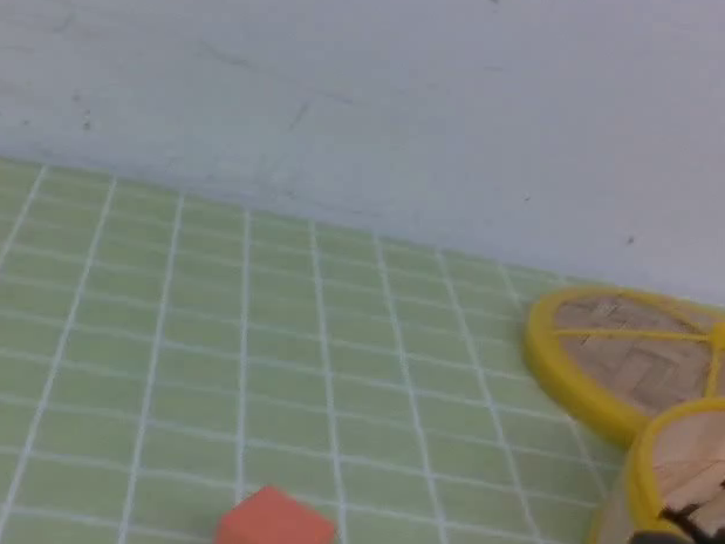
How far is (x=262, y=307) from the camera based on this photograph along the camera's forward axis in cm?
63.0

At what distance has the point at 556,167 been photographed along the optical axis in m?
0.782

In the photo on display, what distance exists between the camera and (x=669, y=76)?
758 mm

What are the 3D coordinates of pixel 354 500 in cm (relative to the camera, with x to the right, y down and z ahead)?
(-0.4, 10.6, 48.5)

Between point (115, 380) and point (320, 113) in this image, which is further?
point (320, 113)

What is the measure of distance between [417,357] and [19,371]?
0.235 meters

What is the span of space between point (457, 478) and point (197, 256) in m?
0.240

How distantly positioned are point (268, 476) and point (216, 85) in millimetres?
341

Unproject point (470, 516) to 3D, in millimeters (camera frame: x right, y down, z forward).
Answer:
(51, 116, 499)

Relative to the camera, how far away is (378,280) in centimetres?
70.9

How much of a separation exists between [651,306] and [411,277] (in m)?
0.159

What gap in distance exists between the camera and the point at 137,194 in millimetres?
735

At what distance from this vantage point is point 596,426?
604 mm

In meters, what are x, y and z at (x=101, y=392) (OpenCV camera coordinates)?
(-0.127, 0.058, 0.506)

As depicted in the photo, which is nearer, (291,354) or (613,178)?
(291,354)

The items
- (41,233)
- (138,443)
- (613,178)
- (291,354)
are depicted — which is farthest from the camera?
(613,178)

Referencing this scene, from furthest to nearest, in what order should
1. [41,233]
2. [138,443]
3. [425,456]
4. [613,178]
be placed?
[613,178] → [41,233] → [425,456] → [138,443]

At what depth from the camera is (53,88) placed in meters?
0.723

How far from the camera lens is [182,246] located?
67.7 cm

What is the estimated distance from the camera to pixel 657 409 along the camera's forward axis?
1.992 feet

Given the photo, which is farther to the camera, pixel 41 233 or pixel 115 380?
pixel 41 233

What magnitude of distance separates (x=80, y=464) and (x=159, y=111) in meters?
0.347

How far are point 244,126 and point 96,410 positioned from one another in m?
0.310
